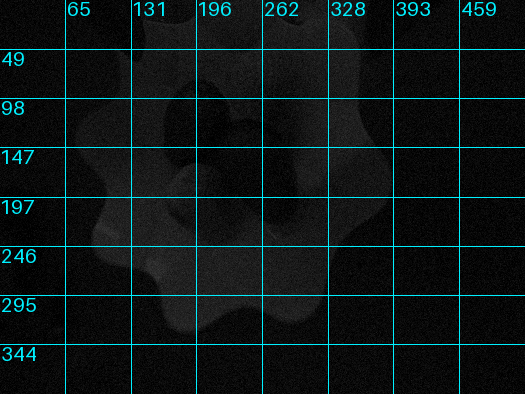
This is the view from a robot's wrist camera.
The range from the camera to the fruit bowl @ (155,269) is 0.195 m.
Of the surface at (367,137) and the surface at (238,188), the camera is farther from the surface at (238,188).
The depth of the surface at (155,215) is 0.218 m.
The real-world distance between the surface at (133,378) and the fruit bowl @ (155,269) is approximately 0.165 m.
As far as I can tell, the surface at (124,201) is 0.205 m from the camera.
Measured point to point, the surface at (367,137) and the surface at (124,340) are 0.328 m apart.
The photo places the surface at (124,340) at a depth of 0.264 m.
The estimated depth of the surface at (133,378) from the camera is 0.263 m.
